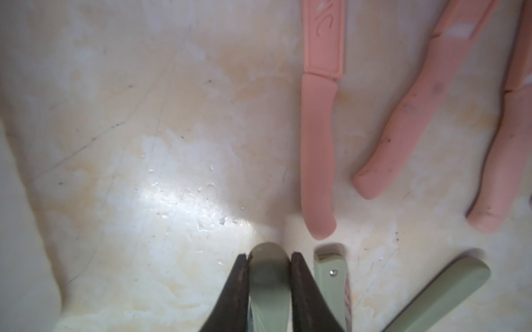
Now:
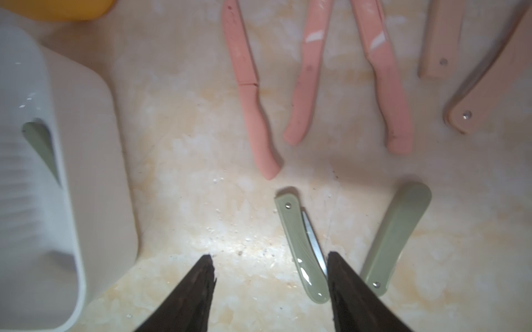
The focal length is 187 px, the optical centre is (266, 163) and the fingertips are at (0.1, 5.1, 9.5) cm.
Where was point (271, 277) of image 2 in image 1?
out of view
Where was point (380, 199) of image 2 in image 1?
[431, 267]
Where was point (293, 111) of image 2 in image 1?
[386, 148]
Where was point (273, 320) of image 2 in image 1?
out of view
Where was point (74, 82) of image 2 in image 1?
out of view
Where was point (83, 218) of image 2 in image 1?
out of view
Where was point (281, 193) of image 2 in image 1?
[326, 254]
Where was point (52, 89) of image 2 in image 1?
out of view
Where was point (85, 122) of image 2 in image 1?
out of view
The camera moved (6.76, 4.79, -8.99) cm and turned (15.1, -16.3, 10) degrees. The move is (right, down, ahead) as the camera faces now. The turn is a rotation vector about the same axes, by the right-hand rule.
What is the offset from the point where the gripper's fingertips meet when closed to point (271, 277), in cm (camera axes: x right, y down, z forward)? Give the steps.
Match in image 1: out of view, so can't triangulate
Depth by eye ≈ 18.9 cm
Right of the camera ≈ 0.5 cm
Down from the camera ≈ 10.8 cm
Offset = (right, down, depth) - fingertips = (0.5, 10.8, 18.9) - (0.1, 5.1, 9.5) = (0.4, 5.7, 9.4) cm
Between the fingers? no
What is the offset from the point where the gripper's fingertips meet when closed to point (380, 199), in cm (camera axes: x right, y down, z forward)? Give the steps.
Match in image 1: (431, 267)
Lens distortion: small
Without the rotation = (431, 267) rotated by (-15.1, 16.3, -10) degrees = (679, 361)
Disparity in x = 679 - 380 = 299 px
Pixels from centre = 679 - 266 = 413 px
Depth = (focal length · move right - pixels from centre · move ahead) / disparity = (187 · 6.76 - 413 · (-8.99)) / 299 = (1264.12 - (-3712.87)) / 299 = 4976.99 / 299 = 16.6 cm
Right of the camera ≈ 10.2 cm
Down from the camera ≈ 3.0 cm
Offset = (right, down, depth) - fingertips = (10.2, 3.0, 16.6) - (0.1, 5.1, 9.5) = (10.1, -2.1, 7.1) cm
Between the fingers? no
